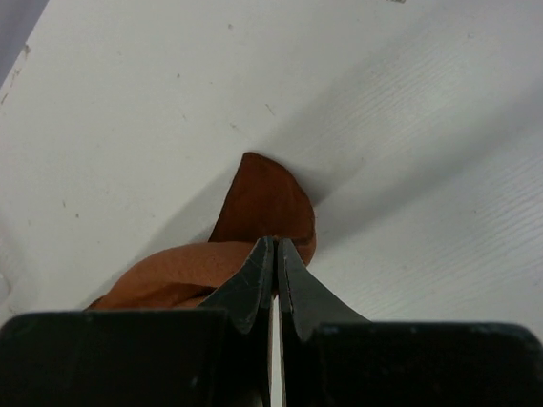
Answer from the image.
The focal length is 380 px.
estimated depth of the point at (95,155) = 45.8 cm
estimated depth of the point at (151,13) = 38.0 cm
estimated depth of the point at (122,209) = 45.9 cm
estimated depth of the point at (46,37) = 45.1 cm
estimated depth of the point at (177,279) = 35.7 cm
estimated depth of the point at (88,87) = 43.9 cm
